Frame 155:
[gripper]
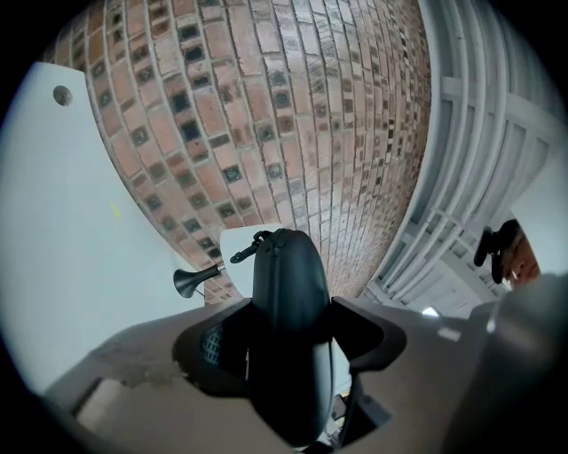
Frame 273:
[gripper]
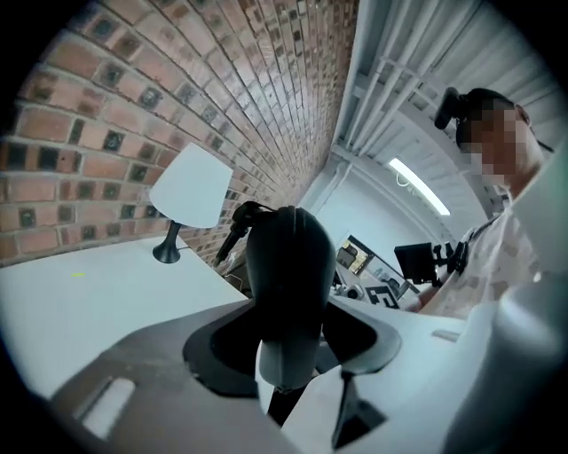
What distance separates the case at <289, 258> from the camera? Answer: 3 inches or so.
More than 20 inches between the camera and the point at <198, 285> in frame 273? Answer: No
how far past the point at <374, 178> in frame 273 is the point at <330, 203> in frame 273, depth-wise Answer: My estimate is 24 inches.
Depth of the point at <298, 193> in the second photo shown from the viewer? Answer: The camera is 88 inches from the point at <298, 193> in the second photo shown.
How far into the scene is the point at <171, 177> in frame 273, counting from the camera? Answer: Around 9 inches.
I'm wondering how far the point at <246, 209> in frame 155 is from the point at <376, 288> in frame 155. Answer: Roughly 100 inches.
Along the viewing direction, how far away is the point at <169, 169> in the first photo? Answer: That's 10 inches.
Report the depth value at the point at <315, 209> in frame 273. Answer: The depth is 106 inches.
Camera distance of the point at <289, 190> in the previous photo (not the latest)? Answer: About 18 inches from the camera.
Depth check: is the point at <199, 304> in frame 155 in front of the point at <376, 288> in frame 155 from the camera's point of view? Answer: Yes
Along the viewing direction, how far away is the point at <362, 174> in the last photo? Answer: I'd estimate 88 inches.
